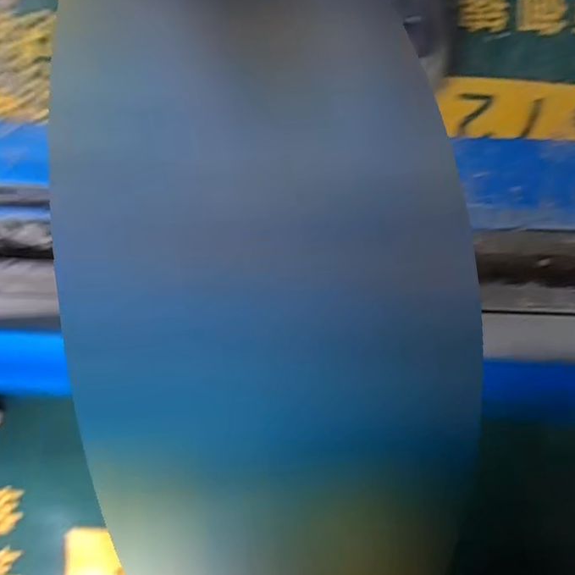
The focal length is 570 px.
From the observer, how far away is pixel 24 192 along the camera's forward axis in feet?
1.518

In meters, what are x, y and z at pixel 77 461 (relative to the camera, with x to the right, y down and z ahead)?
(-0.159, 0.138, 0.489)

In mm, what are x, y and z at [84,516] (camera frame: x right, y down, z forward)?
(-152, 180, 484)

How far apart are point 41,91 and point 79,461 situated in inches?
11.16

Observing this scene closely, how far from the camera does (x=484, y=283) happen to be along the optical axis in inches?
17.64

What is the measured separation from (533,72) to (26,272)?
0.422 meters

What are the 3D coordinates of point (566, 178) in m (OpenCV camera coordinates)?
(0.226, -0.088, 0.423)

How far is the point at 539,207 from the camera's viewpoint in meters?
0.425

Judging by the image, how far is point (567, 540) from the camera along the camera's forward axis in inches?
19.09

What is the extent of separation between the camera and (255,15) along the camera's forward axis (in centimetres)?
44.9

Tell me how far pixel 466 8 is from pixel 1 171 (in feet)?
1.212

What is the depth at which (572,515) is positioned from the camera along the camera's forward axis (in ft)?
1.596

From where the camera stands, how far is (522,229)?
43.0 cm

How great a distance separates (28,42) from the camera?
45.5 centimetres

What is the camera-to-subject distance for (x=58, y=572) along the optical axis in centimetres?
47.6
